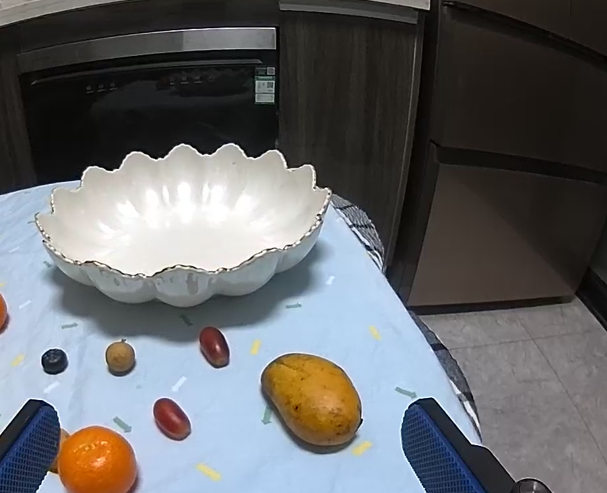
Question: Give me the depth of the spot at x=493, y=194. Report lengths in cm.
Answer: I'd estimate 95.8 centimetres.

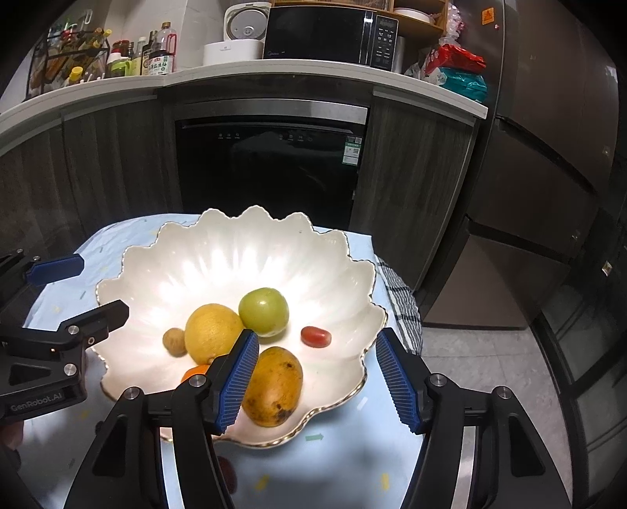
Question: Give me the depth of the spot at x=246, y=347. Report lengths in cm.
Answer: I'd estimate 10.0 centimetres.

